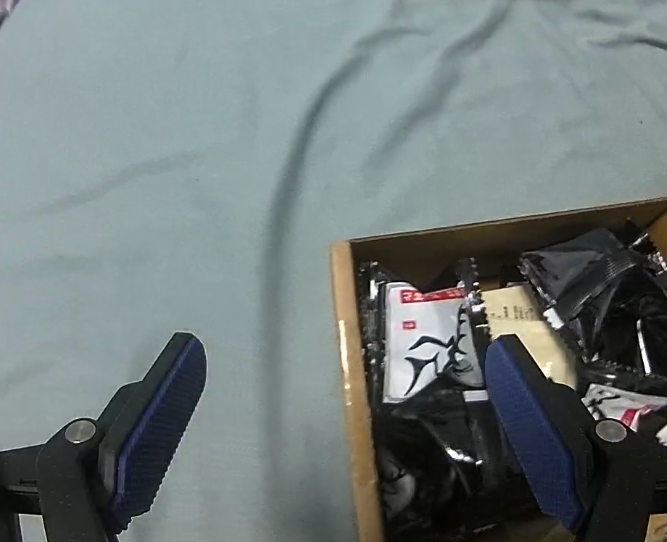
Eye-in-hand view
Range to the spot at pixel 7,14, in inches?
17 inches

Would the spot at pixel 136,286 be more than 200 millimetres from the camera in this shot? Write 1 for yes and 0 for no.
1

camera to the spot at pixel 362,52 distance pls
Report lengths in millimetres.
308 millimetres

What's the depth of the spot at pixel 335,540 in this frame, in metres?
0.20 metres

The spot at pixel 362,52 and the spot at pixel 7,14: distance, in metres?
0.53 metres

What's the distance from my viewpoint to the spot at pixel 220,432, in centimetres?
22 centimetres

